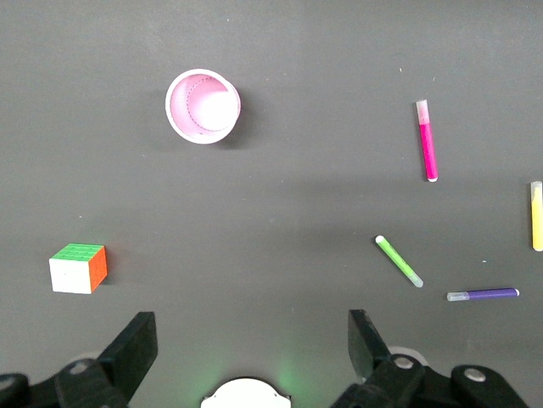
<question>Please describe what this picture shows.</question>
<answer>The picture shows a grey surface holding a pink cup, a puzzle cube and several colourful markers, with black gripper fingers visible along the bottom edge.</answer>
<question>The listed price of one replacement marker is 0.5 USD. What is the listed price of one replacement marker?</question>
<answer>0.5 USD</answer>
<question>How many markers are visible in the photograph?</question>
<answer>Four markers</answer>
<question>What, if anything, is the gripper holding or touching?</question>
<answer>The gripper is not holding or touching any object.</answer>
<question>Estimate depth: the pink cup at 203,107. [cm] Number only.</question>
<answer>49.9</answer>
